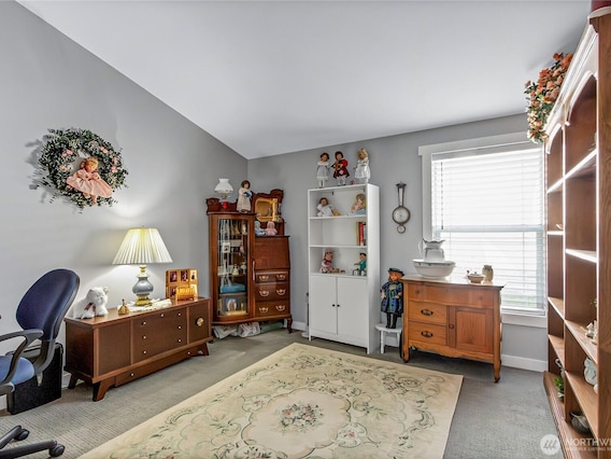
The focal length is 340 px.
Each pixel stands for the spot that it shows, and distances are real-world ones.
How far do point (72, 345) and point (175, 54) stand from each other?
2.60m

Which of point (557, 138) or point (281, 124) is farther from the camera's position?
point (281, 124)

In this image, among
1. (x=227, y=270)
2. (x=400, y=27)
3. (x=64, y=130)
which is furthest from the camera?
(x=227, y=270)

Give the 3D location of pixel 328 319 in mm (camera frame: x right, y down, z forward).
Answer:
(263, 1042, 3907)

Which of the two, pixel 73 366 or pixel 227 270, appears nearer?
pixel 73 366

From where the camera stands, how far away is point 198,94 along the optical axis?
137 inches

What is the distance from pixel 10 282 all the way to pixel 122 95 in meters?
1.96

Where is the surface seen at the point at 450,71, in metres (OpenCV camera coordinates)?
(1.14, -1.24, 2.70)

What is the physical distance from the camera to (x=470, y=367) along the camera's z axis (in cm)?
321

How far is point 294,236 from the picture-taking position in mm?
4552

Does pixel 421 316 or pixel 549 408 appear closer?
pixel 549 408

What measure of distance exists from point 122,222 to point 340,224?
244 cm

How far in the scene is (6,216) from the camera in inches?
97.1

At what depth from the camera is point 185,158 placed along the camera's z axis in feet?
12.9

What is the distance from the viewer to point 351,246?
379 cm

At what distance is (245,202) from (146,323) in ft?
6.40

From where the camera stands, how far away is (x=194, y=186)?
4.04 meters

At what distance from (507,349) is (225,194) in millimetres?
3498

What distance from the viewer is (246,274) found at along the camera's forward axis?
416cm

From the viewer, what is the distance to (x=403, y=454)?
1.93m

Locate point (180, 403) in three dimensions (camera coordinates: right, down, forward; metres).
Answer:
(-0.94, 1.30, 2.48)

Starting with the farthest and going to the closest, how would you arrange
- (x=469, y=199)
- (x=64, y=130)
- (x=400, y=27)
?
1. (x=469, y=199)
2. (x=64, y=130)
3. (x=400, y=27)

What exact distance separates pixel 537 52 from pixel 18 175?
3.94 metres
